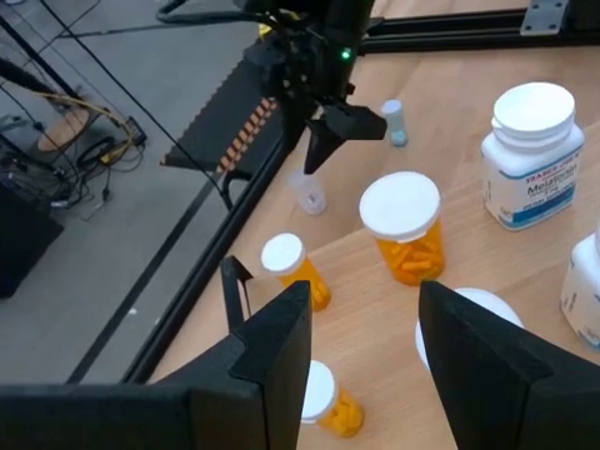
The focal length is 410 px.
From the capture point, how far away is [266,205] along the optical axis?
578mm

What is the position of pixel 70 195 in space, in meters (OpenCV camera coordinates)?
(-1.391, -0.178, 2.548)

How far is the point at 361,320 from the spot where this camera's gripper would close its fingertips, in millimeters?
160

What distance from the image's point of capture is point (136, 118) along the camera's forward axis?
9.482 ft

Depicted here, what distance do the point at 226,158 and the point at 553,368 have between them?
2178 mm

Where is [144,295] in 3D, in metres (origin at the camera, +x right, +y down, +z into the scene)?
(-0.681, 0.311, 1.822)

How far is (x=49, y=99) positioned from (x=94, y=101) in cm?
32.1

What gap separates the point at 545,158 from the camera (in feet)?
0.686

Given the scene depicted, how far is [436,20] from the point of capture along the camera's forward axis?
0.657 m

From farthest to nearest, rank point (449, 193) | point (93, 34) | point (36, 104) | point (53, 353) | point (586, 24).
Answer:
1. point (93, 34)
2. point (36, 104)
3. point (53, 353)
4. point (586, 24)
5. point (449, 193)

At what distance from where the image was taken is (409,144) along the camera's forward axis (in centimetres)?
54.2

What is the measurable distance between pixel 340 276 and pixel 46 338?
2037 millimetres

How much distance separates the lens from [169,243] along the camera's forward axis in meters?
1.971

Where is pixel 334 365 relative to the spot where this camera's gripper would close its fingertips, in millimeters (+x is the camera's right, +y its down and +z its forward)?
(4, 68, 142)

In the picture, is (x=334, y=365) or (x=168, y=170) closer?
(x=334, y=365)

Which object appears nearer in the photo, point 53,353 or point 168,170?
point 53,353

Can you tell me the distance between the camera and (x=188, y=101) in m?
2.746

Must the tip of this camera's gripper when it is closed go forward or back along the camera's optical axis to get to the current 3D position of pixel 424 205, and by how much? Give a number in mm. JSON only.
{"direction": "forward", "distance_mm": 107}

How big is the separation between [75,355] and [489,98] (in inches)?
73.21

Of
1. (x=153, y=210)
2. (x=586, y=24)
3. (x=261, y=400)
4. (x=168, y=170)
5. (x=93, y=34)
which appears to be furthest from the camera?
(x=93, y=34)

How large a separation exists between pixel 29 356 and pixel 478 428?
223.7 centimetres

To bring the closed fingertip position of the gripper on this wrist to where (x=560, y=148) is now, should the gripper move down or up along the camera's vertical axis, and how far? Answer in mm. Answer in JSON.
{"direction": "up", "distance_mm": 62}

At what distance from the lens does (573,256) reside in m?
0.180

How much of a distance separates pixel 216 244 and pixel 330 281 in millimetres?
287

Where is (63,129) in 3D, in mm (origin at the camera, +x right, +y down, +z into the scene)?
(-1560, -631, 2770)

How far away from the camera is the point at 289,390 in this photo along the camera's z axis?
7.7cm

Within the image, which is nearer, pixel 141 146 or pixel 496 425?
pixel 496 425
